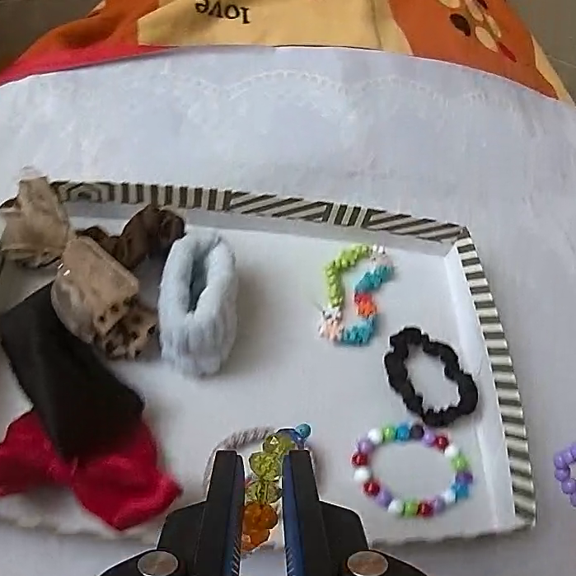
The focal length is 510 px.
- Does a push to the left in the image carry the red bow away from or toward the black scrunchie near (x=409, y=338)?
- away from
- Which side of the black scrunchie near (x=409, y=338), left or right from the camera's view, is farther from the red bow for a hand to reach in?
- right
